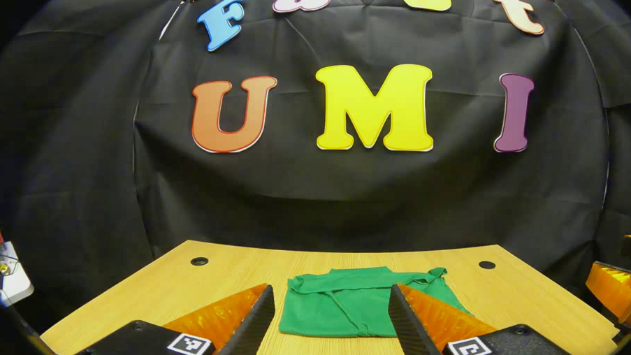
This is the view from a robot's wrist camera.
Give me the depth of the spot at pixel (203, 321). Answer in a sentence.
That's 8.4cm.
How far from the camera would you say the spot at pixel (525, 255) is? Tell me briefly.
Depth: 50.3cm.
Estimate the camera's range to the spot at pixel (467, 141). Tell me briefly.
Roughly 58.4cm from the viewpoint.
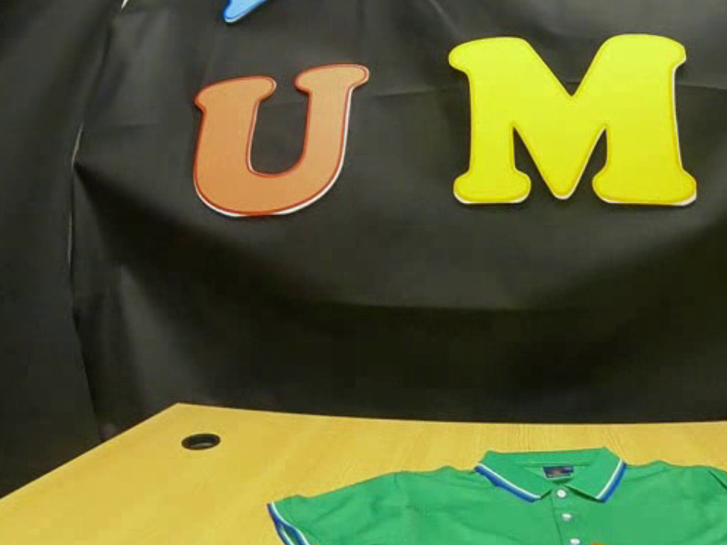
Give me the depth of the spot at pixel (713, 103). Answer in a sentence.
That's 53.6cm.
How far from the camera would you say the spot at pixel (579, 86) is? Tell me briefly.
Depth: 59.9cm.
Estimate the camera's range to the spot at pixel (350, 325). Tell me briefly.
Roughly 71.2cm from the viewpoint.
